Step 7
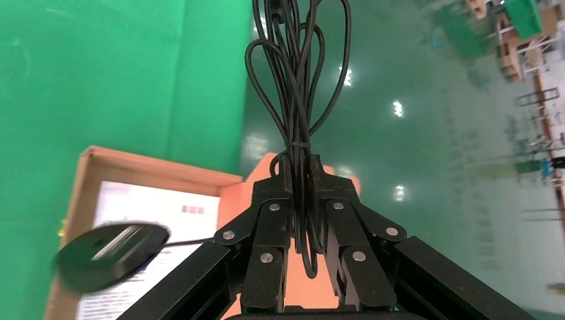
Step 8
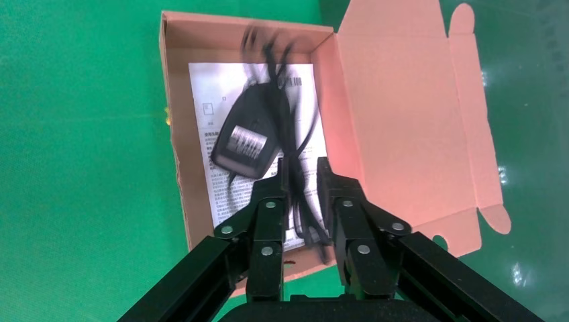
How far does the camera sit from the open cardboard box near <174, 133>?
approx. 27.1 cm
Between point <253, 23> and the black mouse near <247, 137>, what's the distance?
approx. 10.3 cm
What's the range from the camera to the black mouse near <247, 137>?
approx. 28.0 cm
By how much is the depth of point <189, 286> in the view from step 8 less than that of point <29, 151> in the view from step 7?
22.4 cm
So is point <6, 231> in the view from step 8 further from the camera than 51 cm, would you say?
no
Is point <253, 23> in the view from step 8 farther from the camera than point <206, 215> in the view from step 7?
no
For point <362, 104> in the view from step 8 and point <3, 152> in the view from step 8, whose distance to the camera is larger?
point <362, 104> in the view from step 8
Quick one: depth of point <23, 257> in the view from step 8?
approx. 21.7 cm
